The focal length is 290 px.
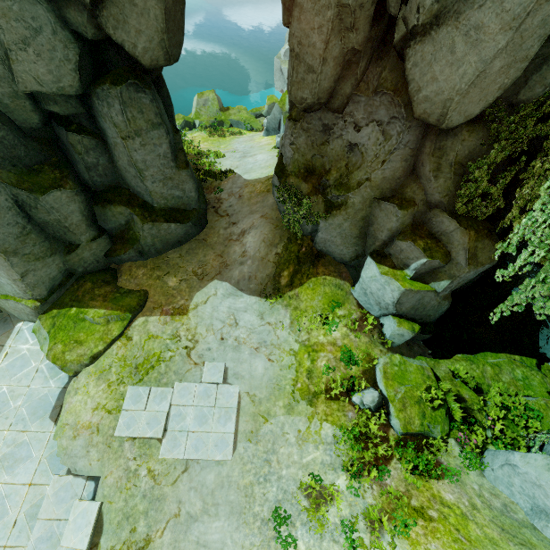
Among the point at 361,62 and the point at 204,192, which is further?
the point at 204,192

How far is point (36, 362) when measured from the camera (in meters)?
11.5

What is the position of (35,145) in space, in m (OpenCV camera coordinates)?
(-9.09, -4.94, 10.80)

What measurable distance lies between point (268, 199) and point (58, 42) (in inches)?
352

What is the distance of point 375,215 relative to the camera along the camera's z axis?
33.8 ft

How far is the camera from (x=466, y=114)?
7660 mm

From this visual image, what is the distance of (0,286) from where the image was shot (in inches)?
457

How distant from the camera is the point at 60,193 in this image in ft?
35.2

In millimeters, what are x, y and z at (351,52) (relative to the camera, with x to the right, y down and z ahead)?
(2116, -6185, 7831)

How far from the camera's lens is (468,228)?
9040mm

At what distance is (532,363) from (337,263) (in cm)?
945

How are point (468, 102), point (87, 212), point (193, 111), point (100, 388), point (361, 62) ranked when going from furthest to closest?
point (193, 111) > point (87, 212) > point (100, 388) > point (361, 62) > point (468, 102)

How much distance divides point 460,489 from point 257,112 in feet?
105

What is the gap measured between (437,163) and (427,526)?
1034 cm

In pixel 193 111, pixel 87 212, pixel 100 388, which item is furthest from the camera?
pixel 193 111

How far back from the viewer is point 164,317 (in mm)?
12243

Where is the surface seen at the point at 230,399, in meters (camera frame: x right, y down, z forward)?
(-1.63, 4.57, 10.59)

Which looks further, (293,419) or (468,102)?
(293,419)

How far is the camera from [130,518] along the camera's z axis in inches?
345

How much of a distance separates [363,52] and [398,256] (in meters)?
6.33

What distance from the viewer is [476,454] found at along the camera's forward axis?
31.6ft

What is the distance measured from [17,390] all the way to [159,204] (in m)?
9.05

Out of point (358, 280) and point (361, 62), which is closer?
point (361, 62)
